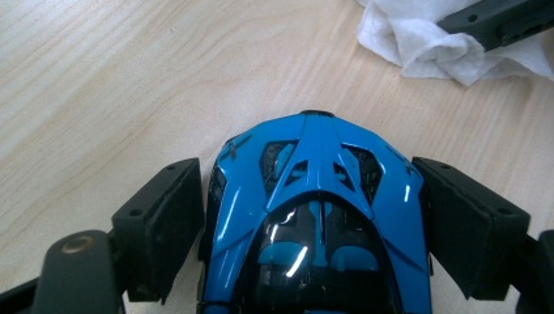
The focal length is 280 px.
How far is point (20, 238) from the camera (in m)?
0.097
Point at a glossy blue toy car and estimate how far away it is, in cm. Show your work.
Position in the image: (312, 245)
Edges: (208, 212), (421, 212)
Span in pixels = 421 − 208 = 213 px
Physical span ≈ 5.7 cm
Depth = focal length × physical span / span in pixels = 280 × 5.7 / 213 = 7.5 cm
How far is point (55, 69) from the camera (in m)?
0.115
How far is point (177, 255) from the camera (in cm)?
7.4
